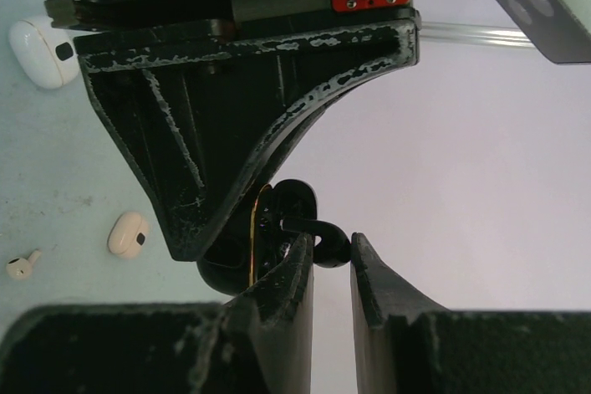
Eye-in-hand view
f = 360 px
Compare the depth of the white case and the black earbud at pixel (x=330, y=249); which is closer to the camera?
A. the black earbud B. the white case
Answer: A
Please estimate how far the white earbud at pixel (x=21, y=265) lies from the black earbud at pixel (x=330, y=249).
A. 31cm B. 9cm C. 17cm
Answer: A
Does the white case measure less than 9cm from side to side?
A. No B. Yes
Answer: B
